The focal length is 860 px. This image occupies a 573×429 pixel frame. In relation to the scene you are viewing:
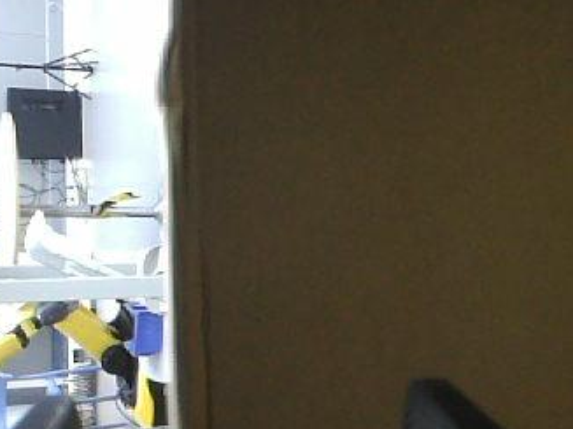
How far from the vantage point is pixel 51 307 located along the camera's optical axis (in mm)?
3598

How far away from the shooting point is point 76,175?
5.361 metres

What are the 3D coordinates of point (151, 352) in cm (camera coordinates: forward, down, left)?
(269.4, 43.6, 42.4)

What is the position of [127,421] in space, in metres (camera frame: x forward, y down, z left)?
(4.460, 1.078, 0.830)

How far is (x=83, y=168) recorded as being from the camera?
5.348 metres

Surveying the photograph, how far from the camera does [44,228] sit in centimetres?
240.2

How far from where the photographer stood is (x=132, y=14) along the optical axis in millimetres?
4479

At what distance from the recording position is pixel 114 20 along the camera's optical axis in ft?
15.849

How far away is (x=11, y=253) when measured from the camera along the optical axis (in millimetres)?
3455

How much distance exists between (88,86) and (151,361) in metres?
2.974

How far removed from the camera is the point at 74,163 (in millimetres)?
5413

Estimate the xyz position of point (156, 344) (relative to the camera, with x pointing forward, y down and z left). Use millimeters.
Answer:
(2687, 407, 406)

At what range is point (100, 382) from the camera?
483.7cm
